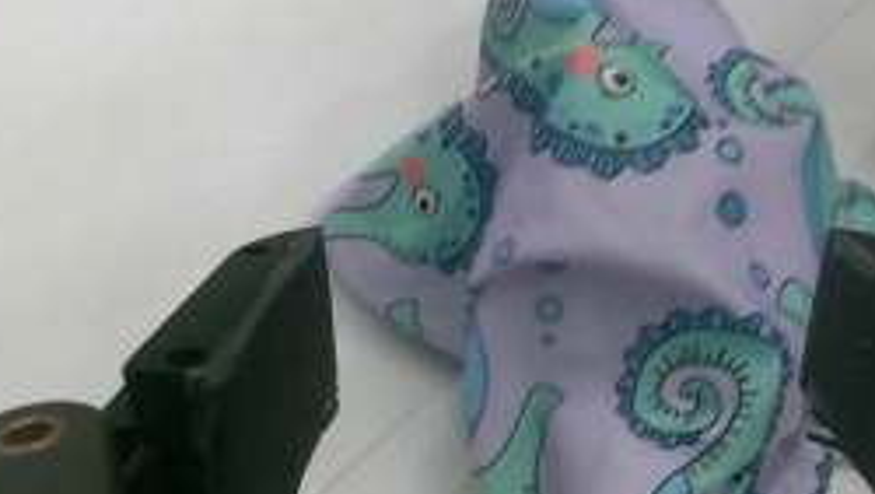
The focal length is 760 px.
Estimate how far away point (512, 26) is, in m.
0.218
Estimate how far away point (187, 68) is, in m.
0.290
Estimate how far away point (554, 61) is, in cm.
18.7
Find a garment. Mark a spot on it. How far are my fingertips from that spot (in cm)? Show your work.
Where the fingertips would meet: pixel (554, 321), depth ~ 10.8 cm
Garment: pixel (579, 232), depth ~ 17.2 cm
Forward = object depth - fingertip depth = 17.2 - 10.8 = 6.4 cm
Right of the fingertips ~ 0.8 cm
Down from the fingertips ~ -2.3 cm
Total distance = sqrt(forward**2 + right**2 + down**2) = sqrt(6.4**2 + 0.8**2 + (-2.3)**2) = 6.8 cm
